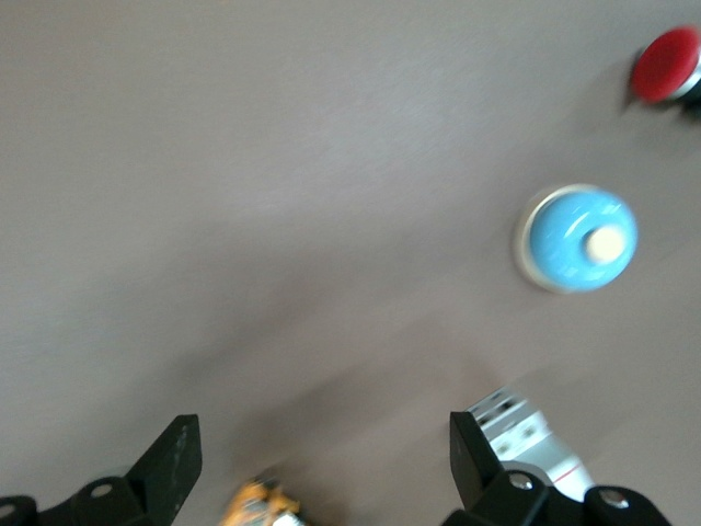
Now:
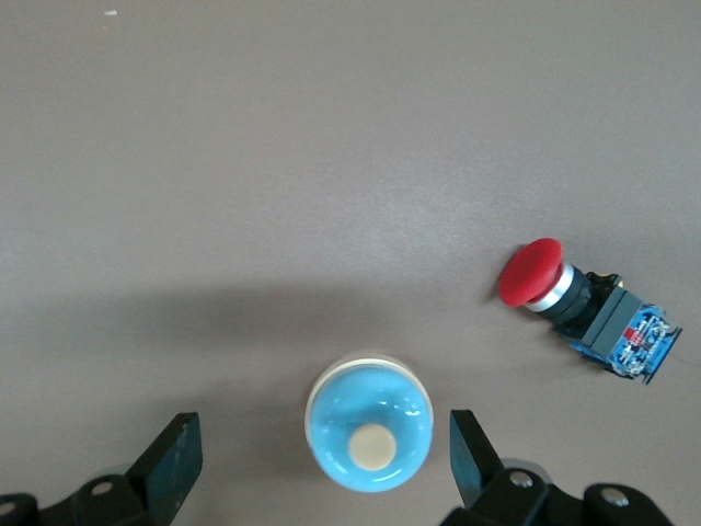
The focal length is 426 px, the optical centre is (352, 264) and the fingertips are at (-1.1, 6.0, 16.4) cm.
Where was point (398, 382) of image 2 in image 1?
[589, 197]
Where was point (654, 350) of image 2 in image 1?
out of view
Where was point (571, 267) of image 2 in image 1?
out of view
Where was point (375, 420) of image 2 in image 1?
[596, 227]
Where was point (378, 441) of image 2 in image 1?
[606, 239]
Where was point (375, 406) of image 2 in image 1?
[588, 219]
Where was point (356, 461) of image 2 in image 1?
[602, 258]
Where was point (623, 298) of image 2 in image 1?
out of view
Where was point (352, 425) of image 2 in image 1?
[579, 240]
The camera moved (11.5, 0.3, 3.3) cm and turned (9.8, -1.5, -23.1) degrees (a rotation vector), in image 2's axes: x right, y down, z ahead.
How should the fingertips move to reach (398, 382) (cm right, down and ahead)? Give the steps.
Match in image 1: (589, 197)
Lens distortion: small
Corrected for the turn = (589, 197) rotated by (-9.8, 1.5, 23.1) degrees = (598, 370)
Disparity in x = 598 − 398 = 200 px
Pixels from centre = 598 − 352 = 246 px
Depth = (focal length × move right − pixels from centre × move ahead) ÷ disparity = (426 × 11.5 − 246 × 3.3) ÷ 200 = (4899 − 811.8) ÷ 200 = 4087.2 ÷ 200 = 20.4 cm
Right of the camera = (x − centre x) × depth ÷ focal length = (398 − 352) × 20.4 ÷ 426 = 2.2 cm
Down from the camera = (y − centre y) × depth ÷ focal length = (382 − 264) × 20.4 ÷ 426 = 5.7 cm
Offset = (right, down, depth) − fingertips = (2.2, 5.7, 20.4) − (-1.1, 6.0, 16.4) = (3.3, -0.3, 4.0) cm
Is that point where the fingertips would close? no
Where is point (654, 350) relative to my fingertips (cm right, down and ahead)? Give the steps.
Match in image 1: out of view, so can't triangulate
Depth ≈ 19.7 cm
Right of the camera ≈ 14.2 cm
Down from the camera ≈ 4.0 cm
Offset = (right, down, depth) − fingertips = (14.2, 4.0, 19.7) − (-1.1, 6.0, 16.4) = (15.3, -2.0, 3.3) cm
Is that point where the fingertips would close? no
